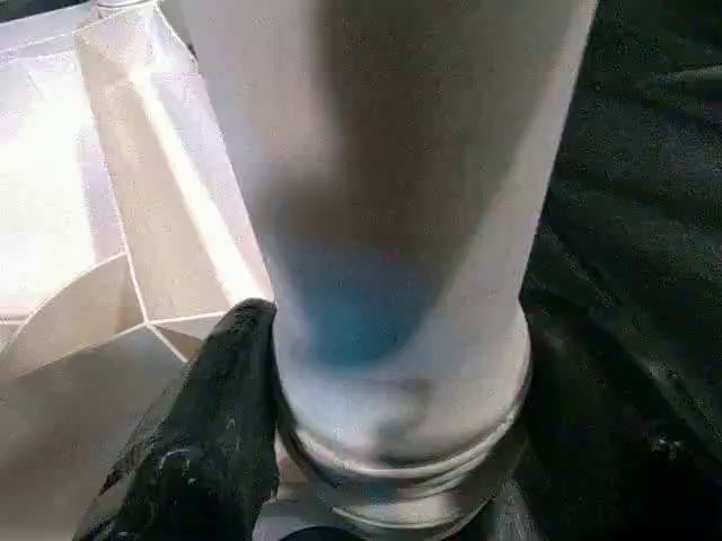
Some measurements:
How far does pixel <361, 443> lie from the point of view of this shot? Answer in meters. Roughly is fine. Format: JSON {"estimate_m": 0.08}
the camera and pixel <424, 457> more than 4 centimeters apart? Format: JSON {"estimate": true}
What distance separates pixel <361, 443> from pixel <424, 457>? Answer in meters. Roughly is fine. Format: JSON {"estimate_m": 0.01}
